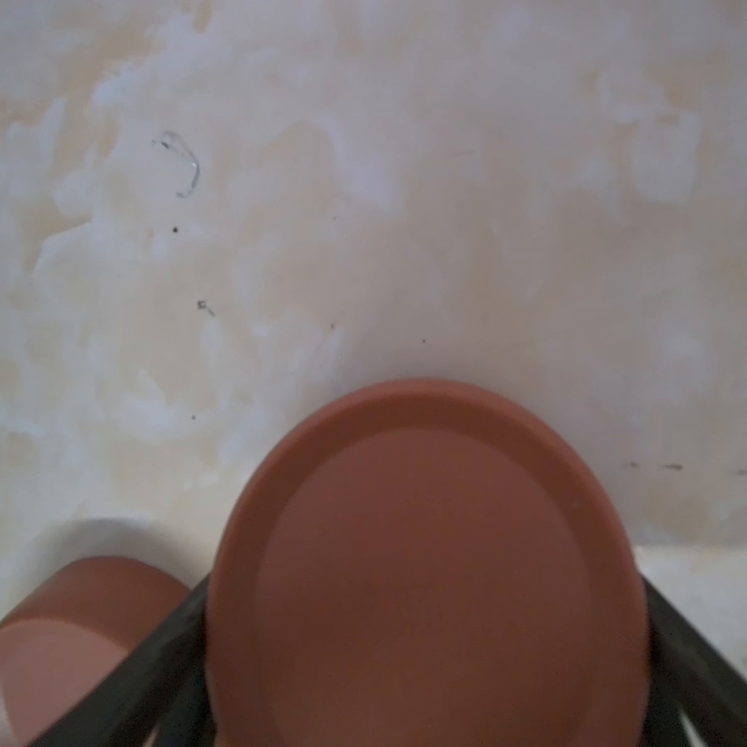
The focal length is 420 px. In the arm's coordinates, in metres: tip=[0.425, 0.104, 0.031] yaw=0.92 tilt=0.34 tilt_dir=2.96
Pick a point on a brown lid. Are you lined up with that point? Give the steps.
Brown lid: at (73, 629)
Spot straight below the gripper: (421, 596)
Error right in the picture: about -0.097 m
Error up in the picture: about -0.021 m
Picture right, in the arm's axes = (cos(yaw), sin(yaw)) = (cos(0.92), sin(0.92)) = (0.606, 0.796)
Picture up, in the arm's axes = (-sin(yaw), cos(yaw)) = (-0.796, 0.606)
Move = error right * picture right + error up * picture up = -0.097 * (0.606, 0.796) + (-0.021) * (-0.796, 0.606) = (-0.042, -0.090) m
Goal = tip + move = (0.425, 0.104) + (-0.042, -0.090) = (0.383, 0.014) m
Length of the move = sqrt((-0.042)^2 + (-0.090)^2) = 0.099 m
Lined up (within 0.02 m)? 0.099 >= 0.02, so no
